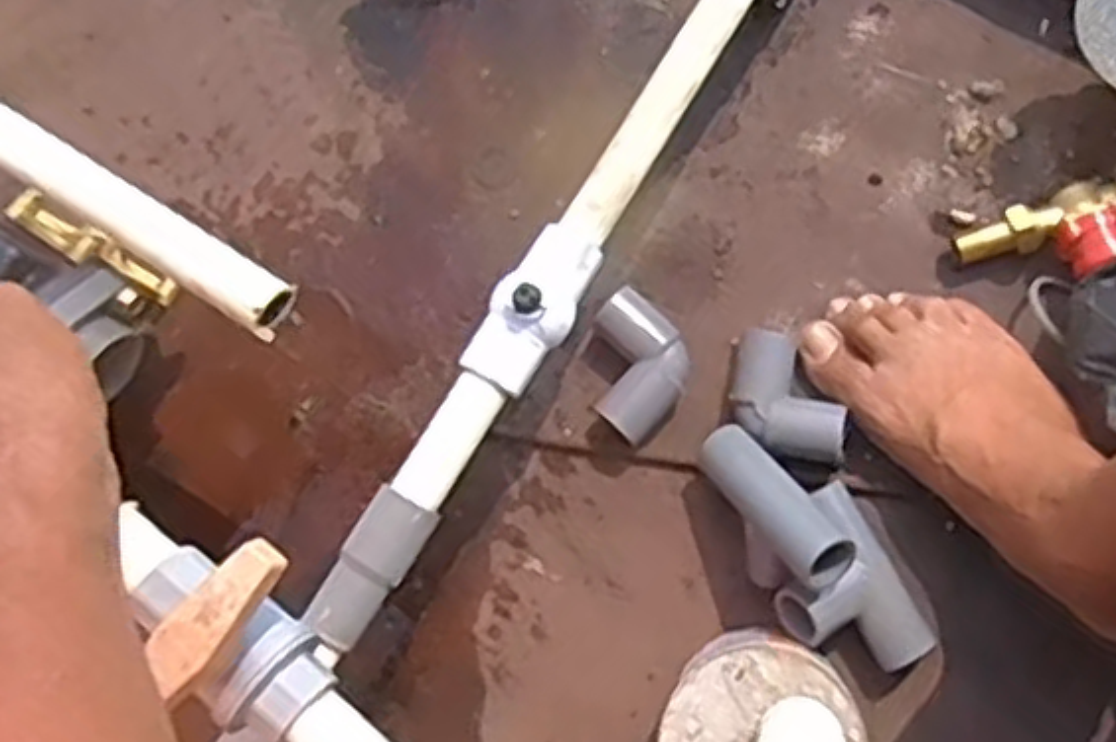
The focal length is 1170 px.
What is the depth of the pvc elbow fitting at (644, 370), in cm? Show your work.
Edge pixels: (631, 288), (631, 449)
Physical span ≈ 9.4 cm
Span in pixels = 449 − 288 = 161 px
Distance from the camera = focal length × physical span ÷ span in pixels = 1170 × 9.4 ÷ 161 = 68.3 cm
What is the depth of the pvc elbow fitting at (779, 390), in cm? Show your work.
Edge pixels: (741, 336), (838, 468)
Physical span ≈ 9.5 cm
Span in pixels = √((838 − 741)² + (468 − 336)²) = 164 px
Distance from the camera = focal length × physical span ÷ span in pixels = 1170 × 9.5 ÷ 164 = 67.8 cm
